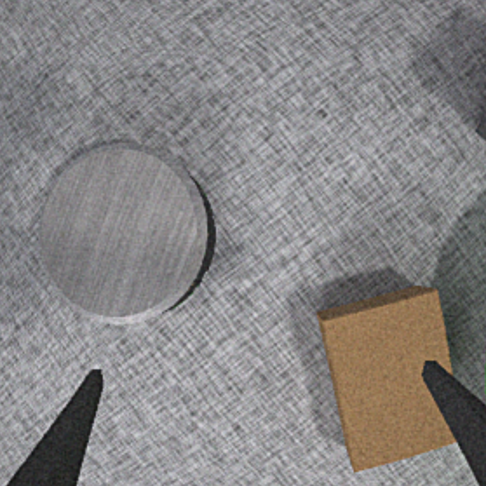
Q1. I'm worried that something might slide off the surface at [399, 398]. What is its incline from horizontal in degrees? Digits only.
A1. 0

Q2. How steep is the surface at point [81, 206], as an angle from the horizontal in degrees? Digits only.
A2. 0

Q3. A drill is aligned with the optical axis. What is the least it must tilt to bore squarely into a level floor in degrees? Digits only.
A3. 5

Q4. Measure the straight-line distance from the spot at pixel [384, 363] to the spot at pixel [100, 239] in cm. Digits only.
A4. 13.9

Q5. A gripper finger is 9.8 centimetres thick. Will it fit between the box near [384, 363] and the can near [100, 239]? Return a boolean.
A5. false

